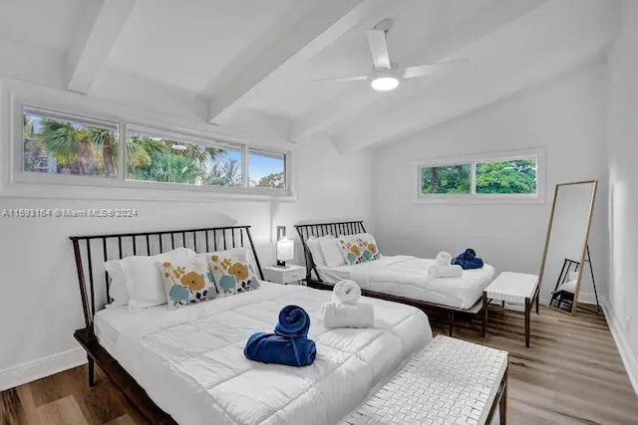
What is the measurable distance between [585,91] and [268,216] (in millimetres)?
4350

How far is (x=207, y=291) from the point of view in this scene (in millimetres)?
2783

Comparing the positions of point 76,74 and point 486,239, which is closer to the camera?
point 76,74

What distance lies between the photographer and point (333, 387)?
5.05 ft

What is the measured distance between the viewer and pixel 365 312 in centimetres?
218

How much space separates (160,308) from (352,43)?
2695 millimetres

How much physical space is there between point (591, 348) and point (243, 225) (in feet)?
12.1

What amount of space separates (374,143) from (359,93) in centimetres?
180

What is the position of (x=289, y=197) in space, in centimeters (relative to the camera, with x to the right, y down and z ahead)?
(-40, -20, 459)

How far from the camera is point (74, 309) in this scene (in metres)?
2.77

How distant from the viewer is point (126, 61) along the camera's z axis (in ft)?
9.24

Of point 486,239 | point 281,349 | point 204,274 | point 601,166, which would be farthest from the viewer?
point 486,239

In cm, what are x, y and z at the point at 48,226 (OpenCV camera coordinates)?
(-209, 11, 262)

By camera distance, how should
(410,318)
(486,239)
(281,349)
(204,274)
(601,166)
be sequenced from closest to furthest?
(281,349) → (410,318) → (204,274) → (601,166) → (486,239)

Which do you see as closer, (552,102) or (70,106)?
(70,106)

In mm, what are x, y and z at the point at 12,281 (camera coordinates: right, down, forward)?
(-2232, 501, 2473)

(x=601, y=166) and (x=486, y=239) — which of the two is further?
(x=486, y=239)

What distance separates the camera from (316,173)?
509cm

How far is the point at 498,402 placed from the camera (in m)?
1.92

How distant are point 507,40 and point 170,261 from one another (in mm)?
3781

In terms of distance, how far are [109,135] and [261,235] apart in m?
1.92

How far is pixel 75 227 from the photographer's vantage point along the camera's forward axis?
2.74 m

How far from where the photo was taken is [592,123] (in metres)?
4.32
